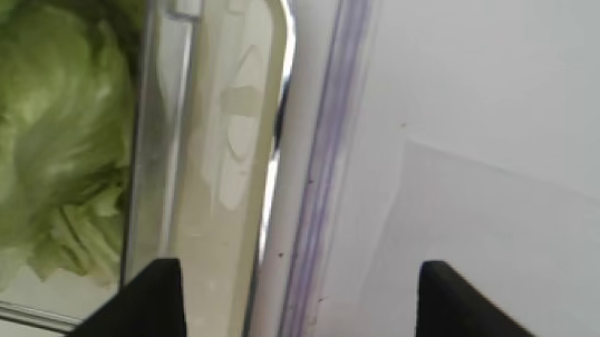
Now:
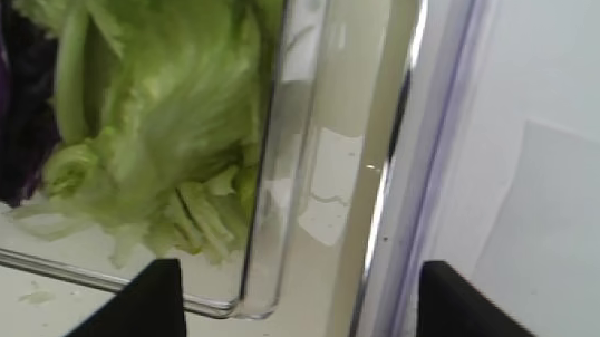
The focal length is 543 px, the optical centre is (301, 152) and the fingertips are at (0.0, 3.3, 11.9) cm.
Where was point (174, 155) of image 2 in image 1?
[41, 179]
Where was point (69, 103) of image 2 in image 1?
out of view
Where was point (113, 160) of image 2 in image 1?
out of view
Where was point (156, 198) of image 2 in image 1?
[30, 221]
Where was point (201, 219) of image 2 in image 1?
[86, 240]
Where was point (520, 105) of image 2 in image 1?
[399, 125]
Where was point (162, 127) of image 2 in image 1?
[29, 152]
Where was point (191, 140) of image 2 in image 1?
[56, 164]
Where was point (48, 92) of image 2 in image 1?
out of view
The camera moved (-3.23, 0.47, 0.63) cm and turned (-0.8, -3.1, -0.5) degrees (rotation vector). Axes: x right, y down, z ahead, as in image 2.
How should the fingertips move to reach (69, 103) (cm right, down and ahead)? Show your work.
In image 1: out of view, so can't triangulate
Depth by eye ≈ 19.5 cm
Right of the camera = (x − centre x) × depth ÷ focal length = (69 − 301) × 19.5 ÷ 543 = -8.3 cm
Down from the camera = (y − centre y) × depth ÷ focal length = (103 − 152) × 19.5 ÷ 543 = -1.8 cm
Offset = (right, down, depth) − fingertips = (-8.3, -1.8, 19.5) − (0.0, 3.3, 11.9) = (-8.3, -5.1, 7.6) cm
Between the fingers? no
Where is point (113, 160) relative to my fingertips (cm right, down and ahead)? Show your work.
In image 1: out of view, so can't triangulate
Depth by eye ≈ 19.1 cm
Right of the camera = (x − centre x) × depth ÷ focal length = (113 − 301) × 19.1 ÷ 543 = -6.6 cm
Down from the camera = (y − centre y) × depth ÷ focal length = (160 − 152) × 19.1 ÷ 543 = 0.3 cm
Offset = (right, down, depth) − fingertips = (-6.6, 0.3, 19.1) − (0.0, 3.3, 11.9) = (-6.6, -3.0, 7.2) cm
Between the fingers? no
